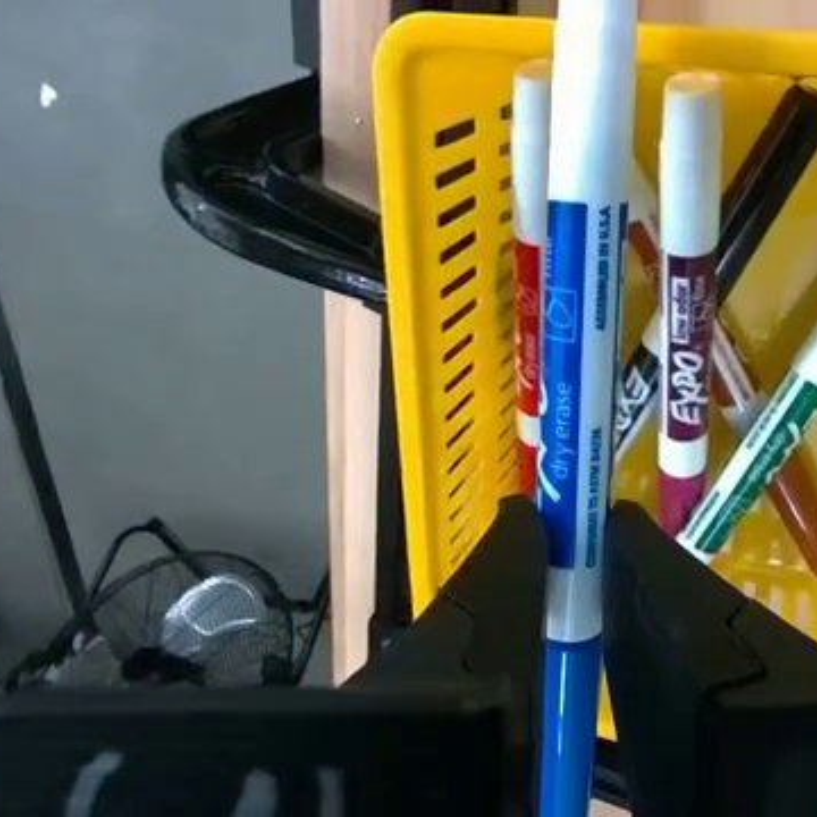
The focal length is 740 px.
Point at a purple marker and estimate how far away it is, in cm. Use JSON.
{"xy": [695, 89], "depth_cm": 10.5}
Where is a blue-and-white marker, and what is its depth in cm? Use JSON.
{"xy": [593, 71], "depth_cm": 8.5}
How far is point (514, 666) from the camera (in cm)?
6.1
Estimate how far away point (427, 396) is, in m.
0.142
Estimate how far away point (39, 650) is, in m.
2.276
